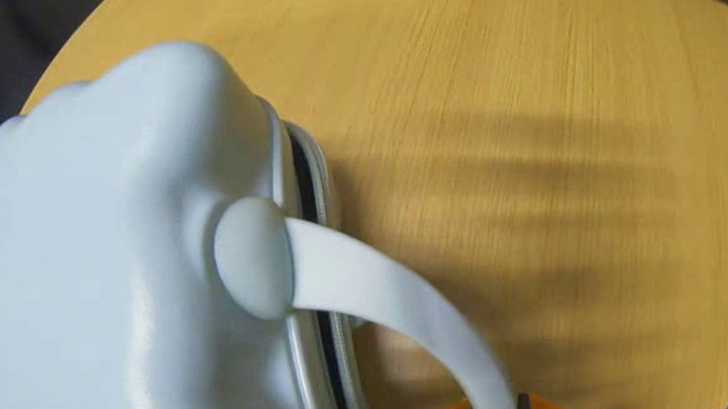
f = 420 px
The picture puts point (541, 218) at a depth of 21.9 cm.
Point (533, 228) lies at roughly 21.7 cm from the camera.
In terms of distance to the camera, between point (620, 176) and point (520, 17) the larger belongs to point (520, 17).
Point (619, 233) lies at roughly 20.8 cm from the camera.
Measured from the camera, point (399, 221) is 22.9 cm away.
